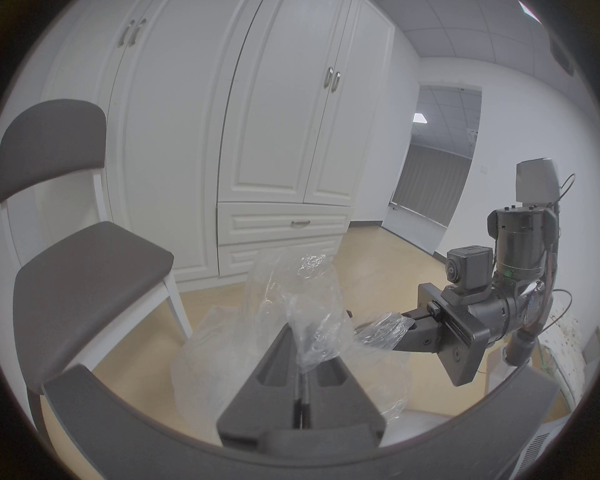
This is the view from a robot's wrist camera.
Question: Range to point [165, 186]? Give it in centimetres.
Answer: Roughly 43 centimetres.

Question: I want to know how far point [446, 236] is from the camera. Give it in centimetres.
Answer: Roughly 164 centimetres.

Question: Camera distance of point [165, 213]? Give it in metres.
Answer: Roughly 0.47 metres.

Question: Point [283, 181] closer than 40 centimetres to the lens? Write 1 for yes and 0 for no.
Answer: 0

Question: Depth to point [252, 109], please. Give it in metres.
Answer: Roughly 0.46 metres.

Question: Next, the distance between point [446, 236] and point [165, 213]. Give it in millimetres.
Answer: Roughly 2656 millimetres.

